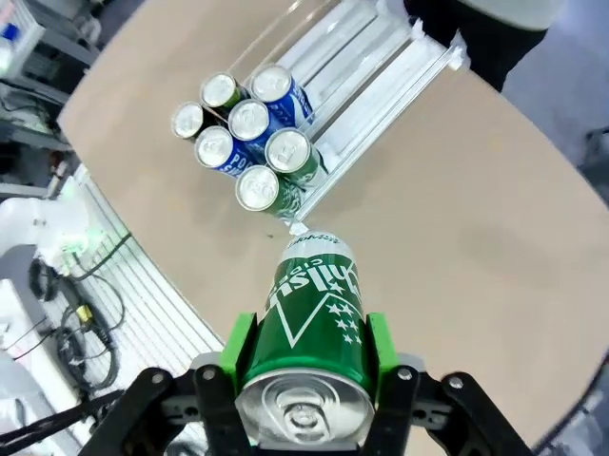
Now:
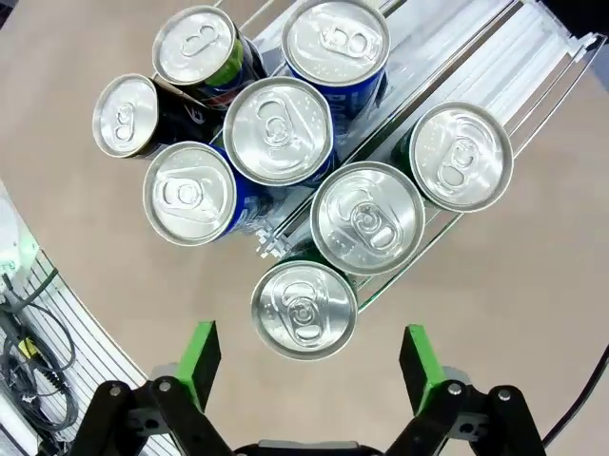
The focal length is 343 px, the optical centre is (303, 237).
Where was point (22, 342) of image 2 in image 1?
[81, 307]
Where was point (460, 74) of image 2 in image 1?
[366, 94]
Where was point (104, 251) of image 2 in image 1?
[163, 212]
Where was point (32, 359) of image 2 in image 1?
[88, 320]
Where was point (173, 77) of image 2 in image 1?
[209, 103]
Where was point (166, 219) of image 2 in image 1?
[204, 159]
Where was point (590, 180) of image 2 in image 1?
[470, 145]
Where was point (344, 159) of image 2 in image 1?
hidden
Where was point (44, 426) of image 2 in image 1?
[85, 386]
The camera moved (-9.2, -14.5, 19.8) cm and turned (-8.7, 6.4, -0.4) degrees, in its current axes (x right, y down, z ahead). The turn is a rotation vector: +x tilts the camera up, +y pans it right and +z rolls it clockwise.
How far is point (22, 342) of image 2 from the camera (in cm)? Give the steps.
Match in image 1: (81, 307)
Lens distortion: too large to triangulate
Depth by eye ~ 49.9 cm
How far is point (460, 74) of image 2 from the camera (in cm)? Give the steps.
Match in image 1: (366, 94)
Lens distortion: too large to triangulate
Depth by eye ~ 25.6 cm
